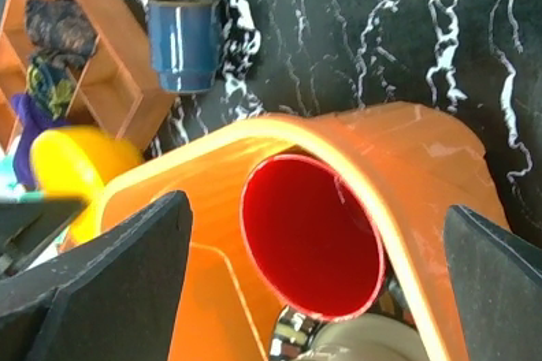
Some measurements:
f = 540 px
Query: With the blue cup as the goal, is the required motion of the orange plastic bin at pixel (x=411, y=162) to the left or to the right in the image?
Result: left
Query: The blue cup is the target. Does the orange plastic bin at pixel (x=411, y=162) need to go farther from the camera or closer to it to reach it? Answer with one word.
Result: farther
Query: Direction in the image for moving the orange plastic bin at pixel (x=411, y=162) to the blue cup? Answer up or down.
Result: up
